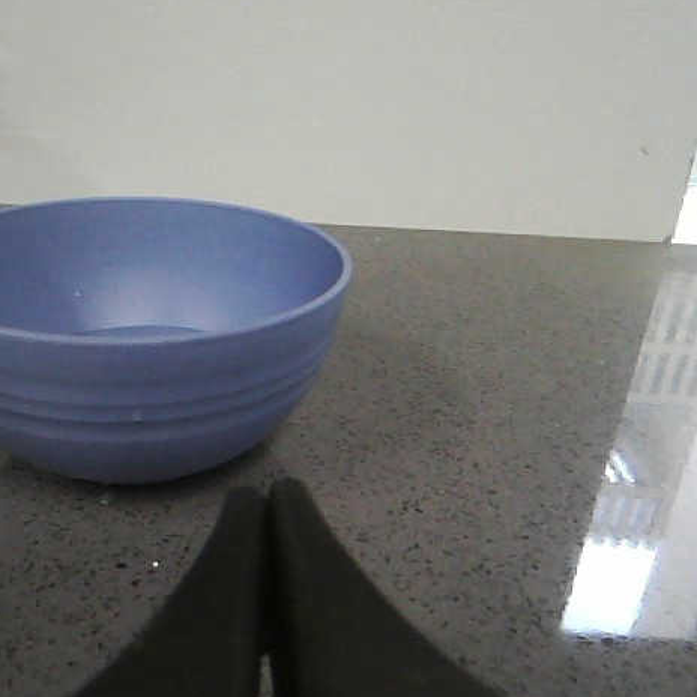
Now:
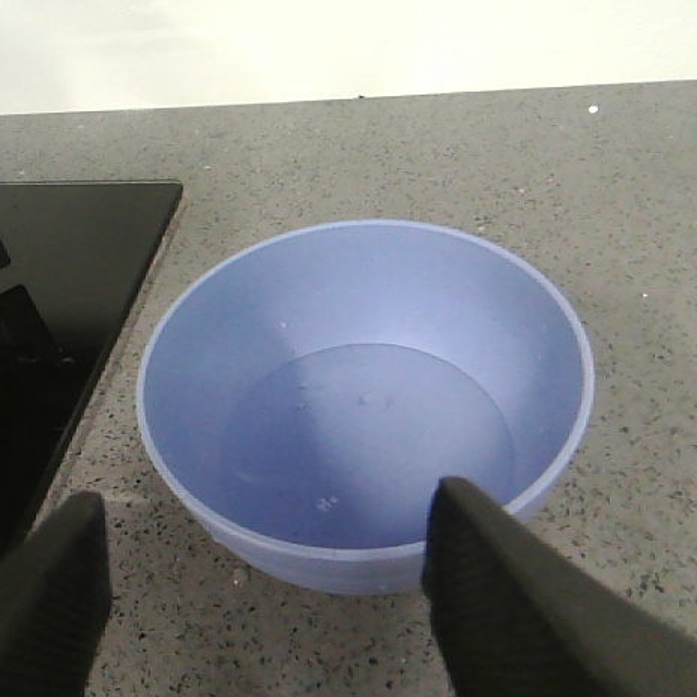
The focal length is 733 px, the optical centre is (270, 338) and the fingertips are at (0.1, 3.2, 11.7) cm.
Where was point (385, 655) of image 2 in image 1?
[135, 560]
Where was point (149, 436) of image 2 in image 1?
out of view
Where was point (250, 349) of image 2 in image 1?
[37, 307]
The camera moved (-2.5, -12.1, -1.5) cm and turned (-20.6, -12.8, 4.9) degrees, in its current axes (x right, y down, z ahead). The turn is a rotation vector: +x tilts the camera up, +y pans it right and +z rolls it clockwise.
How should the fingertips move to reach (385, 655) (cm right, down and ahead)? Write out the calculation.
Match in image 1: (135, 560)
Lens distortion: small
With the camera's turn undone = (135, 560) rotated by (20.6, 12.8, -4.9) degrees = (311, 291)
Disparity in y = 291 − 655 = -364 px
Pixels from centre = 291 − 338 = -47 px
Depth = (focal length × move down − pixels from centre × move ahead) ÷ disparity = (733 × (-12.1) − (-47) × (-1.5)) ÷ (-364) = (-8869.3 − 70.5) ÷ (-364) = -8939.8 ÷ (-364) = 24.6 cm
Right of the camera ≈ 3.8 cm
Down from the camera ≈ 10.5 cm
Offset = (right, down, depth) − fingertips = (3.8, 10.5, 24.6) − (0.1, 3.2, 11.7) = (3.7, 7.3, 12.9) cm
Between the fingers? no
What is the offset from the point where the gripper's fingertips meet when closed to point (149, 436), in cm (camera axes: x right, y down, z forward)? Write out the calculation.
Match in image 1: out of view, so can't triangulate
Depth by eye ≈ 23.4 cm
Right of the camera = (x − centre x) × depth ÷ focal length = (149 − 270) × 23.4 ÷ 733 = -3.9 cm
Down from the camera = (y − centre y) × depth ÷ focal length = (436 − 338) × 23.4 ÷ 733 = 3.1 cm
Offset = (right, down, depth) − fingertips = (-3.9, 3.1, 23.4) − (0.1, 3.2, 11.7) = (-4.0, -0.1, 11.7) cm
Between the fingers? no
